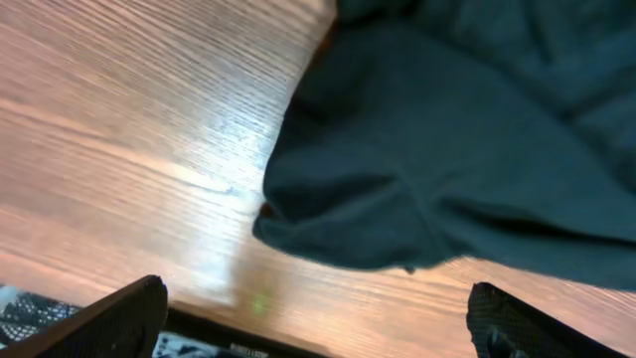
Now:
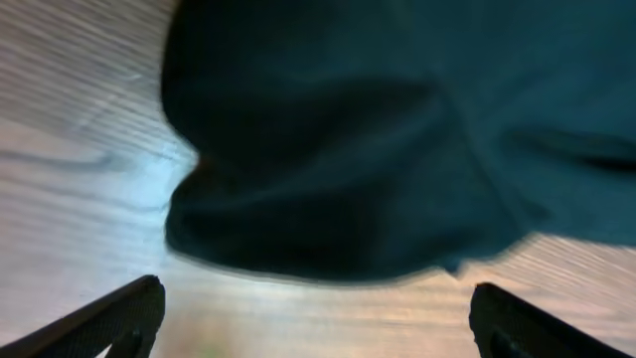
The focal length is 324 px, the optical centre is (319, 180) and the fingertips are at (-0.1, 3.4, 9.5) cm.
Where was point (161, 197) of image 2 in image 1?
[253, 208]
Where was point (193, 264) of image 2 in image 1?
[264, 243]
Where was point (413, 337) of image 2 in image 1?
[392, 305]
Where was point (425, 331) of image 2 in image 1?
[400, 303]
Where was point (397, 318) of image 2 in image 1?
[381, 292]
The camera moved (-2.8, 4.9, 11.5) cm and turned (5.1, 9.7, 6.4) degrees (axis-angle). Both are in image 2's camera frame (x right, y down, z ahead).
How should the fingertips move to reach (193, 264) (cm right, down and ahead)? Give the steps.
Match in image 1: (264, 243)
Lens distortion: small, but the point shifts too little to triangulate reliably
Depth: about 15.6 cm
Right of the camera = (x - centre x) * depth / focal length = (193 - 319) * 15.6 / 324 = -6.1 cm
Down from the camera = (y - centre y) * depth / focal length = (264 - 180) * 15.6 / 324 = 4.0 cm
From the fingertips = (right, down, depth) - fingertips = (-6.1, 4.0, 15.6) - (-0.1, 3.4, 9.5) = (-6.0, 0.6, 6.1) cm
Is that point where the fingertips would close? no
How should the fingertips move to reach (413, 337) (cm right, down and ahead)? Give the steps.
Match in image 1: (392, 305)
Lens distortion: small
Without the rotation = (392, 305) rotated by (-5.1, -9.7, -6.4) degrees = (353, 329)
Shift in x = 353 - 413 = -60 px
Pixels from centre = 353 - 319 = 34 px
Depth = (focal length * move right - pixels from centre * move ahead) / shift = (324 * (-2.8) - 34 * 11.5) / (-60) = (-907.2 - 391) / (-60) = -1298.2 / (-60) = 21.6 cm
Right of the camera = (x - centre x) * depth / focal length = (413 - 319) * 21.6 / 324 = 6.3 cm
Down from the camera = (y - centre y) * depth / focal length = (337 - 180) * 21.6 / 324 = 10.5 cm
From the fingertips = (right, down, depth) - fingertips = (6.3, 10.5, 21.6) - (-0.1, 3.4, 9.5) = (6.4, 7.1, 12.1) cm
Is that point where the fingertips would close? no
